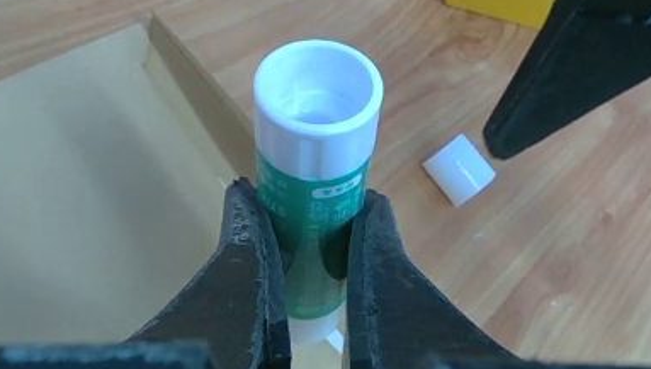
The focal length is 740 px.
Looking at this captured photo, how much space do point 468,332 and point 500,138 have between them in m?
0.129

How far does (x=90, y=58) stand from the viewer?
22.9cm

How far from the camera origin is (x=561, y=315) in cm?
29.0

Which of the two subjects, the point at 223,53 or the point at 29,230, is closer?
the point at 29,230

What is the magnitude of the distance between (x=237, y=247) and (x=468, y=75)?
0.790 feet

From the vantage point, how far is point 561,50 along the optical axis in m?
0.185

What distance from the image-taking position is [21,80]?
214 mm

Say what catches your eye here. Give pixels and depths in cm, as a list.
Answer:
- glue stick [318,123]: 11.4 cm
- envelope [21,199]: 20.1 cm

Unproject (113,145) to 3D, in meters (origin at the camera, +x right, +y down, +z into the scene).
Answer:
(-0.064, -0.012, 0.221)

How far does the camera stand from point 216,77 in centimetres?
25.4

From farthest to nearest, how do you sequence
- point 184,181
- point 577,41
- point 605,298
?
point 605,298, point 184,181, point 577,41

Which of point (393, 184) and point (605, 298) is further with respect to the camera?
point (605, 298)

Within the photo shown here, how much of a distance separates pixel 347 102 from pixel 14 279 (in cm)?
12.0

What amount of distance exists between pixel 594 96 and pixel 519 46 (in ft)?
0.528

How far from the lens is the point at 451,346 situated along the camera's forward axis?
77 millimetres

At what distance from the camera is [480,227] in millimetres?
288

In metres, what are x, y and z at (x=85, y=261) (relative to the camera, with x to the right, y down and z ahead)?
(-0.065, 0.020, 0.203)

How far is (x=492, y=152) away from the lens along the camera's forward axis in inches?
8.16
